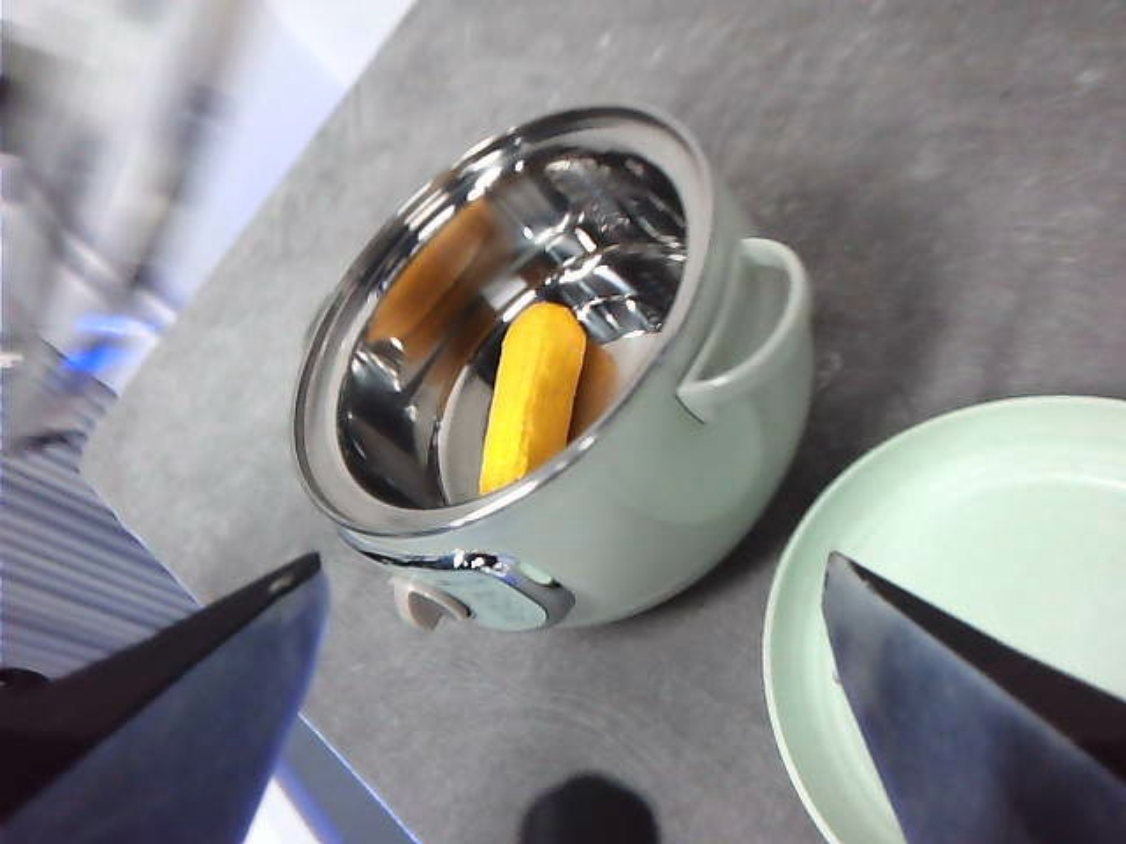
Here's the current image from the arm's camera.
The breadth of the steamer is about 21 cm.
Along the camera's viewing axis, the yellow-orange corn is 39 cm out.
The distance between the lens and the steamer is 30 cm.
